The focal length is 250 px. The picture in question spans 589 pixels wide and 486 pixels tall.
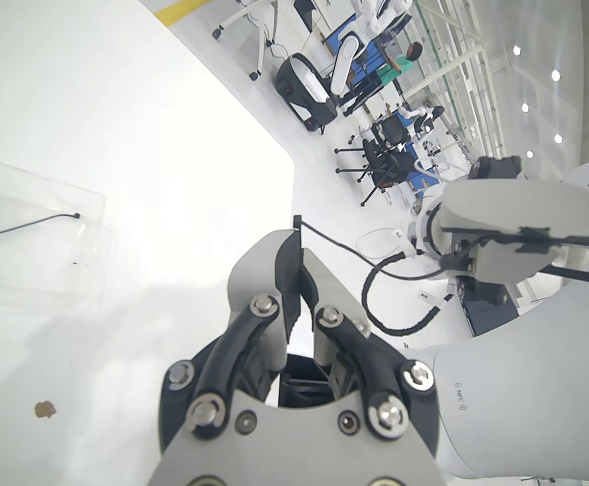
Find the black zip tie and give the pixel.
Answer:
(334,244)

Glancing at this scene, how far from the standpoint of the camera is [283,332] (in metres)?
0.09

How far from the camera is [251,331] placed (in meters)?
0.07

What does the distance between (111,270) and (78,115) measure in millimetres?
181

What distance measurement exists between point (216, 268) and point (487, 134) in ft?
23.22

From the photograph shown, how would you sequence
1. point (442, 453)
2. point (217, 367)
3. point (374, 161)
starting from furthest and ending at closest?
point (374, 161) > point (442, 453) > point (217, 367)

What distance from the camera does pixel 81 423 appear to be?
177 mm

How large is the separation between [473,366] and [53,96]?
64.3cm

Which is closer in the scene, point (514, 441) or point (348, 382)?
point (348, 382)

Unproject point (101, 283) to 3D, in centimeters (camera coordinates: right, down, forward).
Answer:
(-18.1, 3.8, 22.5)

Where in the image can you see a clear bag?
(42,183)

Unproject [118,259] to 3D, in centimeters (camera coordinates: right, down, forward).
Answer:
(-17.8, 1.7, 24.4)

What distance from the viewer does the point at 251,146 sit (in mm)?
518

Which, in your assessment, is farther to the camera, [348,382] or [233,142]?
[233,142]

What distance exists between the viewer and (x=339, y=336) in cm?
7.8

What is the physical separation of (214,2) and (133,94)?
2.65 metres

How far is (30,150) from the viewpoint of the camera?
0.22 metres

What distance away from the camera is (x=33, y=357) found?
17.0 cm

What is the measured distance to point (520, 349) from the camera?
0.31 m
